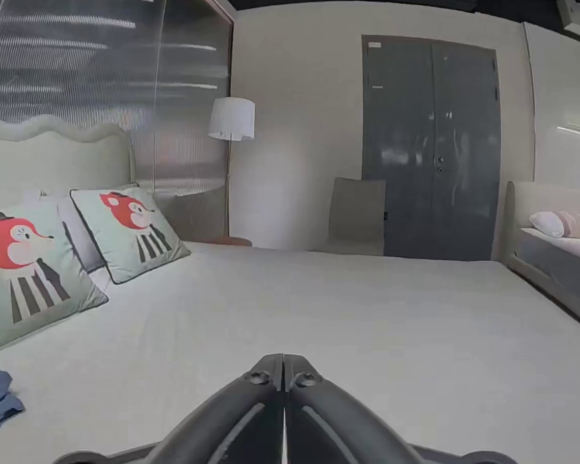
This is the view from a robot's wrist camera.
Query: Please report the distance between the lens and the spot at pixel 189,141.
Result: 87.8 in
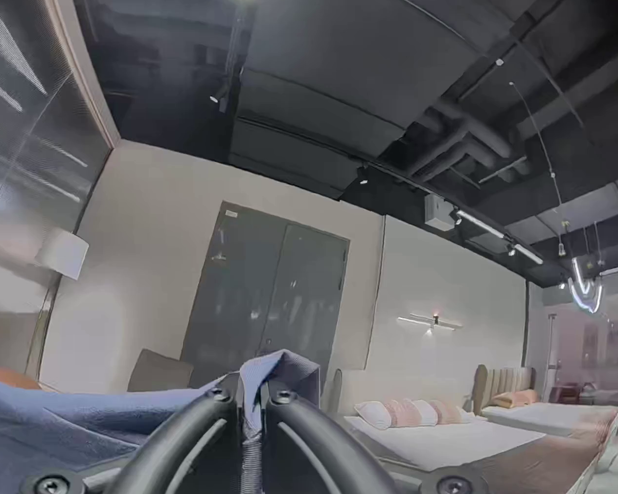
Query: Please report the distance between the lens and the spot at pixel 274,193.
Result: 116.0 in
